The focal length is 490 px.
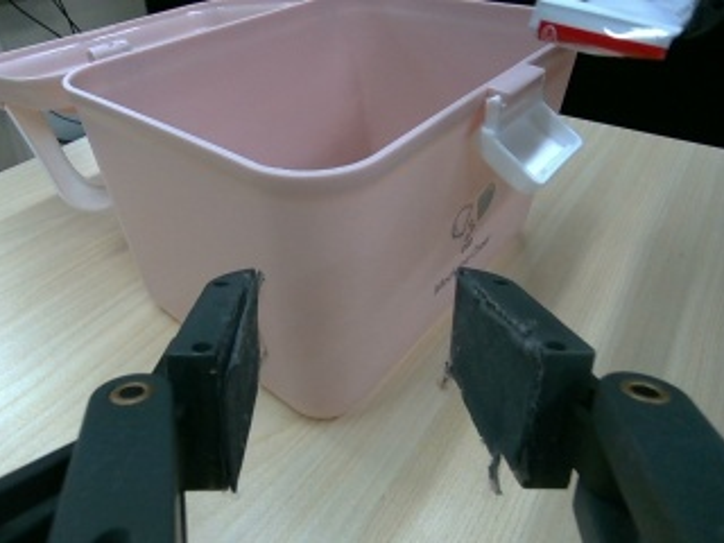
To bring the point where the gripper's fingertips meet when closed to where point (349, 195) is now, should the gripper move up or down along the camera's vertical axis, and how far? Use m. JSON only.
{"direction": "up", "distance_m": 0.028}

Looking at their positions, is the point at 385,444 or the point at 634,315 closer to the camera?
the point at 385,444

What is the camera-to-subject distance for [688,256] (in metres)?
0.314

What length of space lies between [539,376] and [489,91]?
13.4cm

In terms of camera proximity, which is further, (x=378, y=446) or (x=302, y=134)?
(x=302, y=134)

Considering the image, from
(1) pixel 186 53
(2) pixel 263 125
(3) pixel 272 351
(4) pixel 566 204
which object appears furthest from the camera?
(4) pixel 566 204

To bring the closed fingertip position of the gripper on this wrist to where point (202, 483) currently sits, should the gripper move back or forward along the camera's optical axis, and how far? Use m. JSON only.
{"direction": "back", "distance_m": 0.037}

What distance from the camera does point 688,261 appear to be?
12.28 inches

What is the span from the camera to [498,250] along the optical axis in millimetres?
298

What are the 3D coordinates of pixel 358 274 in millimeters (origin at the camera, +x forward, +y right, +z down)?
(165, -2, 1)

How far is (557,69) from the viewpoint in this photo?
0.236m

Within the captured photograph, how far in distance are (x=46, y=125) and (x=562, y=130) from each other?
271 mm

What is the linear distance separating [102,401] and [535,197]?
34.1 centimetres

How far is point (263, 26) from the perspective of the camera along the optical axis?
27.9cm

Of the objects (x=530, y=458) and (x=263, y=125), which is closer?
(x=530, y=458)

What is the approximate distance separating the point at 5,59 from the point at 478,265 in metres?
0.332

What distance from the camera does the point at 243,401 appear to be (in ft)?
0.275

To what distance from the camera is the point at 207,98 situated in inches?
10.47

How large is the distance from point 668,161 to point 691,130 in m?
0.316

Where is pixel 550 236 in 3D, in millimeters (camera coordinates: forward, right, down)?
(326, 120, -23)

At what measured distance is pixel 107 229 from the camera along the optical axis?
321 millimetres

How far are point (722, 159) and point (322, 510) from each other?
0.409 meters

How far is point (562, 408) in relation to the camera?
0.244 feet

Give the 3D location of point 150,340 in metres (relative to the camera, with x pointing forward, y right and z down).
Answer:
(0.247, -0.111, 0.036)

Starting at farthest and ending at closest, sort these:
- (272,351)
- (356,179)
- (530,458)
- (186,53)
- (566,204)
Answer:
(566,204)
(186,53)
(272,351)
(356,179)
(530,458)

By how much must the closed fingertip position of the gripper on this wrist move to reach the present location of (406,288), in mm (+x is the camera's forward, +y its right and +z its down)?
(91, 18, 1)

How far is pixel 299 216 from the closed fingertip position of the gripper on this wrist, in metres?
0.040
